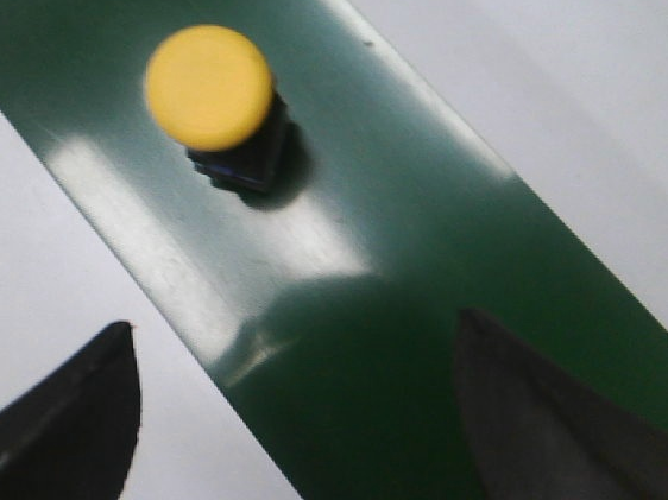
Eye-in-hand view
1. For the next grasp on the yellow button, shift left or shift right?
left
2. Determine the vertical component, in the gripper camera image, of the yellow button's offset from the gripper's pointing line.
43 millimetres up
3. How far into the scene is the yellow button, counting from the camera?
around 172 millimetres
